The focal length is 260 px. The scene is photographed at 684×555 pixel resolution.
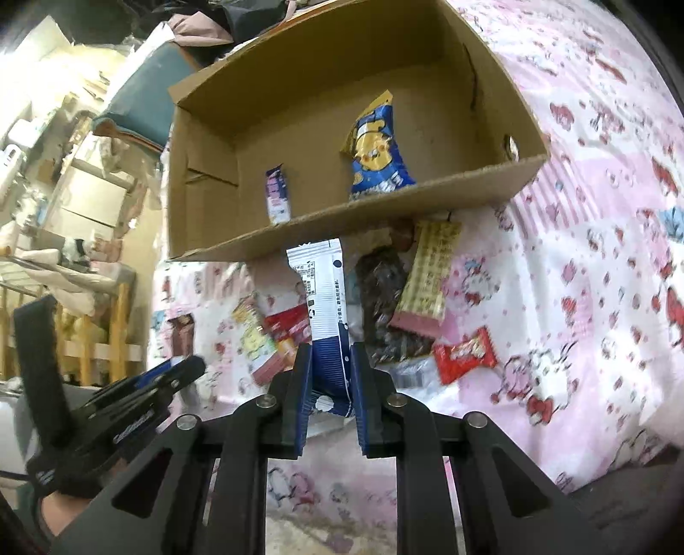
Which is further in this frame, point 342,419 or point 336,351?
point 342,419

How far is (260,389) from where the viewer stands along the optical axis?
231 mm

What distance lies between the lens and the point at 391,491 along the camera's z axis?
15.2 cm

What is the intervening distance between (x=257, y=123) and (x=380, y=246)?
0.741ft

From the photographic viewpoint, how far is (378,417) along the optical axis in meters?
0.069

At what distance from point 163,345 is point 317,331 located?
0.311 metres

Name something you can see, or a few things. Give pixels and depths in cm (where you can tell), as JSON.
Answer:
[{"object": "cardboard box", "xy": [342, 222]}, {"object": "white-and-blue packet", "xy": [324, 299], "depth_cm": 12.3}, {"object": "tan printed bar", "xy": [427, 278], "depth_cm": 17.5}, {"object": "small red packet", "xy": [463, 354], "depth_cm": 15.6}]

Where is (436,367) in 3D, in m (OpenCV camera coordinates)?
(0.072, 0.057, 0.165)

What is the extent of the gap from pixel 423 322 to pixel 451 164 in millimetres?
139

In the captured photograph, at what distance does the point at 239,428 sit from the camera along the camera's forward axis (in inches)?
2.48

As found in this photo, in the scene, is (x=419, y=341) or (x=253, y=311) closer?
(x=419, y=341)

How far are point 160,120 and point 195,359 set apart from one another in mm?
609

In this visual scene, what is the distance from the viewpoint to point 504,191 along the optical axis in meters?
0.147

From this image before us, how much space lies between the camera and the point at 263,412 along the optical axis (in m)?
0.072

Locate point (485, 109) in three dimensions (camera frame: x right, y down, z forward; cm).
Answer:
(12.2, -13.9, 14.8)

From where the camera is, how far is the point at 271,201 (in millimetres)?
251

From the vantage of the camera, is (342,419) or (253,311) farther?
(253,311)

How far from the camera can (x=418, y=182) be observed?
0.204 metres
